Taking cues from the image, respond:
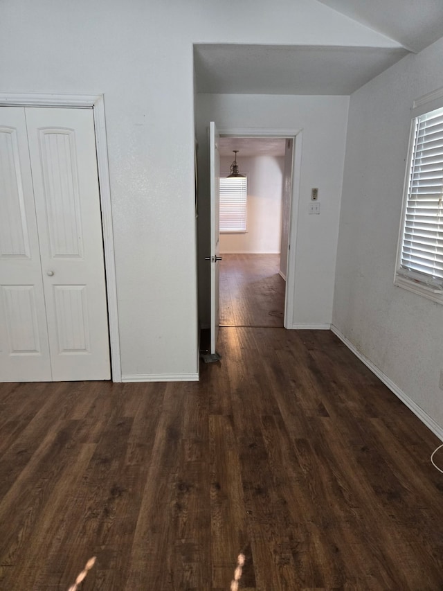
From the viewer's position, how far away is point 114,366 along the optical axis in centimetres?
300

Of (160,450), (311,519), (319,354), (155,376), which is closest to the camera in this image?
(311,519)

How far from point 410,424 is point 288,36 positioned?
2708 millimetres

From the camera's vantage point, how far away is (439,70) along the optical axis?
2326mm

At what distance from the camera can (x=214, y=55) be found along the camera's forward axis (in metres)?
2.75

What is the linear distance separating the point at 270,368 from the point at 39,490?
197cm

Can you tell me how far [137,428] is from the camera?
2.40 metres

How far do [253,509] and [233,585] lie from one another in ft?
1.24

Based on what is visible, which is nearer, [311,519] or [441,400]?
[311,519]

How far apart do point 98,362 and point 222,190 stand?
24.0ft

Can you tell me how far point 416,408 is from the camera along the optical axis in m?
2.56

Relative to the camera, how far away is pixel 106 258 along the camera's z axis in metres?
2.82

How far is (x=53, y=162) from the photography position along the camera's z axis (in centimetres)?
268

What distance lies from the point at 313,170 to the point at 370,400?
7.84 ft

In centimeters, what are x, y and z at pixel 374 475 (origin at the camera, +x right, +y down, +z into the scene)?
(81, 95, 198)

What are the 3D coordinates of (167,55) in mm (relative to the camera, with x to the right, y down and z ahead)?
(-366, -1633, 2557)

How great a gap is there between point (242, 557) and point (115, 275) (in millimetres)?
2011

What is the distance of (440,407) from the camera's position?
7.59 ft

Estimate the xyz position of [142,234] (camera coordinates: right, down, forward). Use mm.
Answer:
(-592, -455, 2803)

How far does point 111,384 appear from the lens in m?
2.99

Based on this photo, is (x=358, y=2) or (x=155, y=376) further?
(x=155, y=376)

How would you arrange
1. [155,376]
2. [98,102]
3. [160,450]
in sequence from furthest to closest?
[155,376], [98,102], [160,450]

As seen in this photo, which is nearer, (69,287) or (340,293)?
(69,287)
